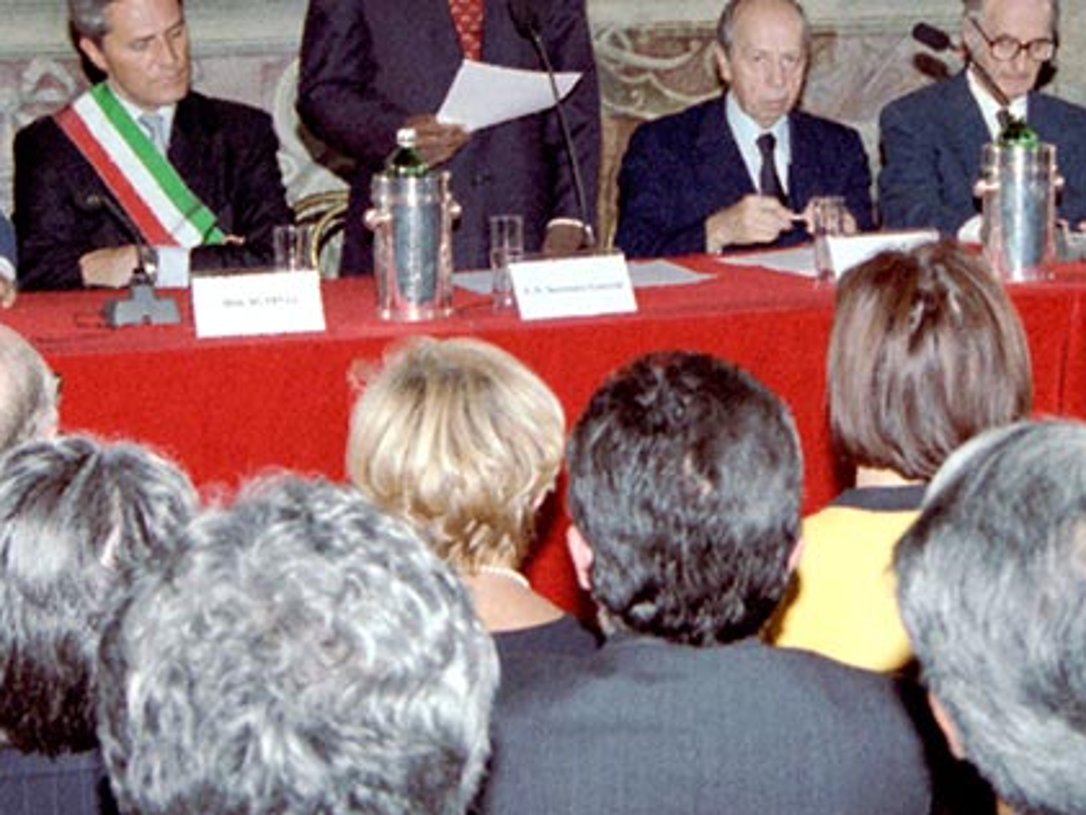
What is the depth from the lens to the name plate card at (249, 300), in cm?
438.7
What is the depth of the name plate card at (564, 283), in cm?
455.5
